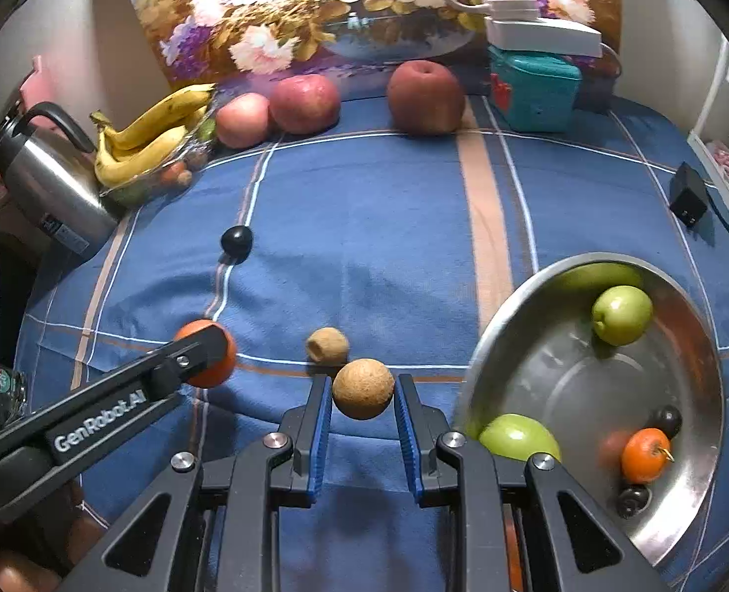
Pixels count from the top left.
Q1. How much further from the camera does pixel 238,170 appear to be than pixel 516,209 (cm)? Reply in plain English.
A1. 8.8 cm behind.

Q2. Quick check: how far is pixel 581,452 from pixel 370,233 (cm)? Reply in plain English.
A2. roughly 21.7 cm

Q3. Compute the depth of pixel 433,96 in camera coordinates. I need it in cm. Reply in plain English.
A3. I'd say 22.1 cm.

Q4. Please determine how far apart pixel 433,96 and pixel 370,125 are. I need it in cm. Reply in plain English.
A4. Roughly 8.5 cm.

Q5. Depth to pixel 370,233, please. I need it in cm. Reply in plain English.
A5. 22.4 cm.

